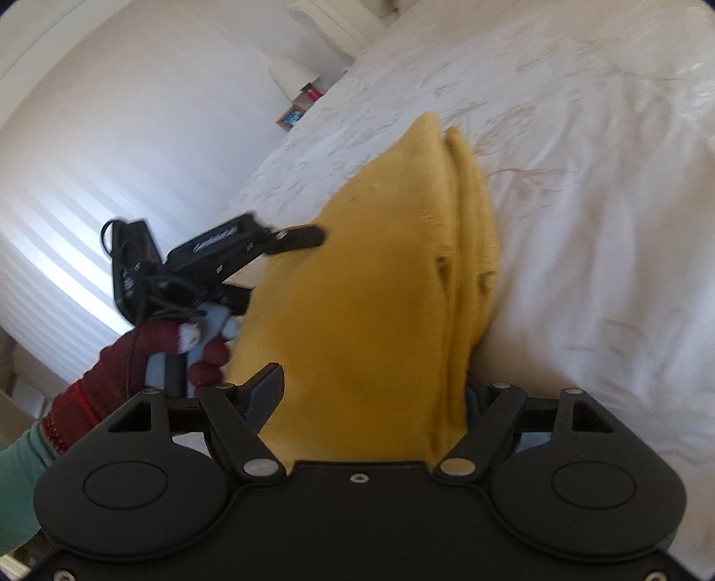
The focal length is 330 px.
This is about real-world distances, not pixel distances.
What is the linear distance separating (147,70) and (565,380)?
6.568 ft

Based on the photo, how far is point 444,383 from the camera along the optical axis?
113 millimetres

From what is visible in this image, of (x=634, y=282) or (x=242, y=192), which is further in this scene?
(x=242, y=192)

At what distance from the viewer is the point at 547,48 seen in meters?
0.216

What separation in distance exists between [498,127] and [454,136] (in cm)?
4.5

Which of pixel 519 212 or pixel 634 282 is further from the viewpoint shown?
pixel 519 212

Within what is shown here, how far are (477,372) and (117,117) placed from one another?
1.856m

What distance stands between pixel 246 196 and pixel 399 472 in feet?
2.854

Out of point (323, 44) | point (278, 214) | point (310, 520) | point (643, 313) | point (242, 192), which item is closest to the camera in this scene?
point (310, 520)

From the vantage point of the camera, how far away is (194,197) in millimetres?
1414

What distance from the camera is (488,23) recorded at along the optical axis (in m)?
0.379

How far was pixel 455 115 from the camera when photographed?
268 mm

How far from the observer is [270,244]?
0.795 ft

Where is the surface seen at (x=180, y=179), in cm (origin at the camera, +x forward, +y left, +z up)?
(136.4, 88.8, 56.0)

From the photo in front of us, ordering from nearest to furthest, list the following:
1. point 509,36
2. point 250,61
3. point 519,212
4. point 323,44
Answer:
point 519,212
point 509,36
point 323,44
point 250,61

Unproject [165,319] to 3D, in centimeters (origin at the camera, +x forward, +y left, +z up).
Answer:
(22.8, 15.6, -2.0)

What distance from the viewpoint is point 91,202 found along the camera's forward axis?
1133 mm

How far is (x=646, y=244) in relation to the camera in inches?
3.44

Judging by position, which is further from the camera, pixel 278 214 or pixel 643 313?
pixel 278 214

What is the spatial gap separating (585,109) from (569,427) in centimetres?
18.9

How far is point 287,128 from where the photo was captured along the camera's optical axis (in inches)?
63.04

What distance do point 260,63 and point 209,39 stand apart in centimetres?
35.3

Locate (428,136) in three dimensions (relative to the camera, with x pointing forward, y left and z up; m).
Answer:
(0.193, -0.042, 0.102)
